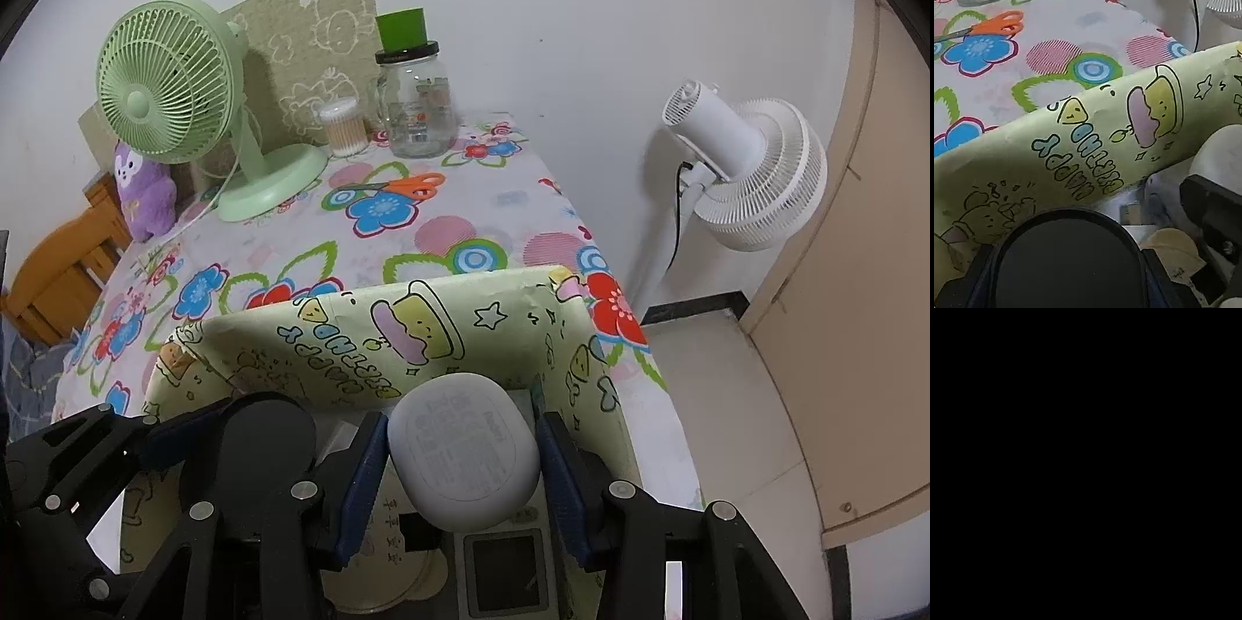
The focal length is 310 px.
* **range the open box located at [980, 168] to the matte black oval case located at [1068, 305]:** 5.9 centimetres.
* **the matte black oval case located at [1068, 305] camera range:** 9.1 centimetres.
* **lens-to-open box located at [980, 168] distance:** 11.3 centimetres.
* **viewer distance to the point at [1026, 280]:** 9.6 centimetres.
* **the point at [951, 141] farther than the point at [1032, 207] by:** 9.0 centimetres.
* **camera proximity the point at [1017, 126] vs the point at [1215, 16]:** The point at [1017, 126].
